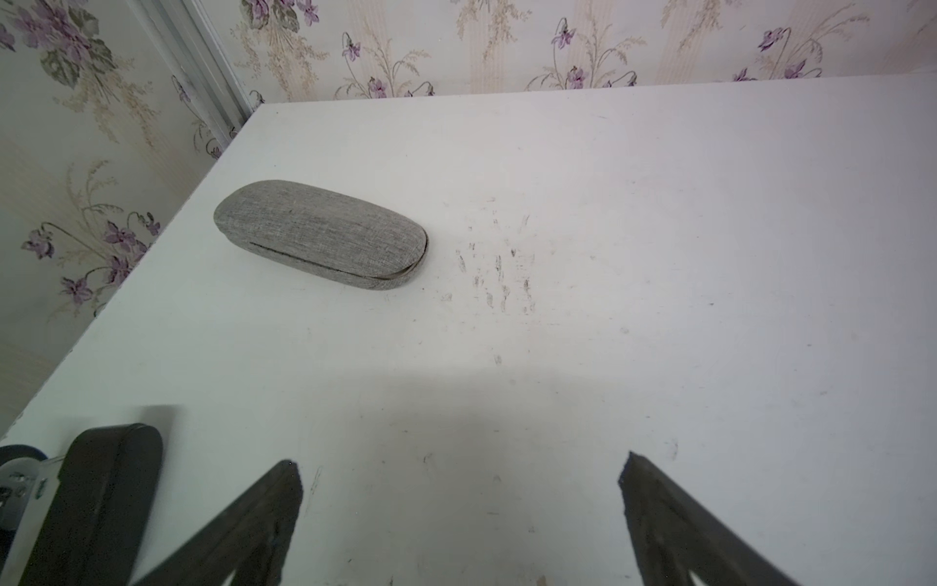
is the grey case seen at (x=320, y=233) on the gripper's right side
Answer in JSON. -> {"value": false}
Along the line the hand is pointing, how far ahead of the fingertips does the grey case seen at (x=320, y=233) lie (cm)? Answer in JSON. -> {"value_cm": 15.4}
